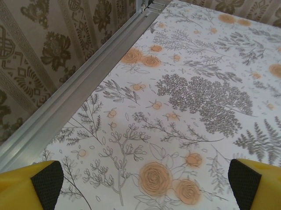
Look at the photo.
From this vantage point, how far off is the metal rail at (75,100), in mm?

268 millimeters.

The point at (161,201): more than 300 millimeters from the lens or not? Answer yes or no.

No.

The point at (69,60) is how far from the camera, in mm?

332 millimeters.

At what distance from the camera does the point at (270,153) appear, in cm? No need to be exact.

23 centimeters.

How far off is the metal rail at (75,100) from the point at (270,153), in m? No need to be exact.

0.29 meters.

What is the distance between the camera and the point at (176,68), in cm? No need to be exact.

31 centimeters.

